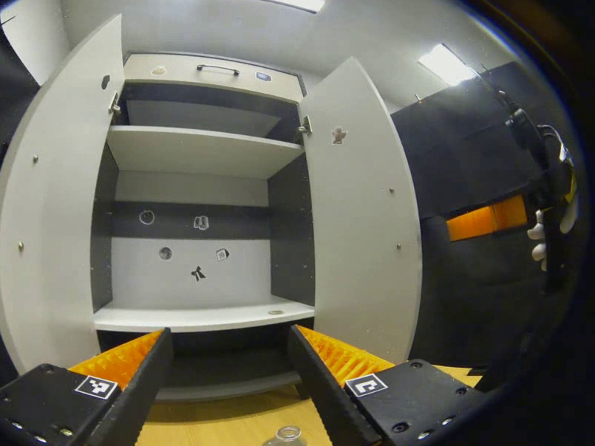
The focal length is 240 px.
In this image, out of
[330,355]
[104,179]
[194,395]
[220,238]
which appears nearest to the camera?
[330,355]

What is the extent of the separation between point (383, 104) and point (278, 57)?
123.7 centimetres

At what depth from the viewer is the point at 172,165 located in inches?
22.40

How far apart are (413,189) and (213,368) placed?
0.623 metres

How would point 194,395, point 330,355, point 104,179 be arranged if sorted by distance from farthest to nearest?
point 104,179 > point 194,395 > point 330,355

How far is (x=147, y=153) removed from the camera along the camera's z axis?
47.3 cm

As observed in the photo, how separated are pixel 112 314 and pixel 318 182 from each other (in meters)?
0.558

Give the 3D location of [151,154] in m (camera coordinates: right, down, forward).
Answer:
(-0.355, -0.203, 0.489)

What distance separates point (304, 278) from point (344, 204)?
0.770ft

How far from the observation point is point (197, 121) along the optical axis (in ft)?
1.964

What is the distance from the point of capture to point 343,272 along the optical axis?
0.449 metres

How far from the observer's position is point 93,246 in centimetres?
32.3

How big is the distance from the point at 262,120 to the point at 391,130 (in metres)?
0.436

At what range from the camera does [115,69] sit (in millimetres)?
252

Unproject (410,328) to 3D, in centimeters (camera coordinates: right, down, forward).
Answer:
(18.5, 17.4, 29.8)

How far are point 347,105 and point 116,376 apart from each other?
541mm

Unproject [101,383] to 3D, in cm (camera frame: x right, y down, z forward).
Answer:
(-6.9, 7.4, 4.7)

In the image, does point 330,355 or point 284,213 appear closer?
point 330,355

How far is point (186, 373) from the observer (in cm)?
41.7

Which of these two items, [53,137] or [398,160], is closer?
[53,137]

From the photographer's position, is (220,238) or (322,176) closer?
(322,176)

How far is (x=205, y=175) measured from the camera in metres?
0.679

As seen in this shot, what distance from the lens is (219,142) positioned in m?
0.501
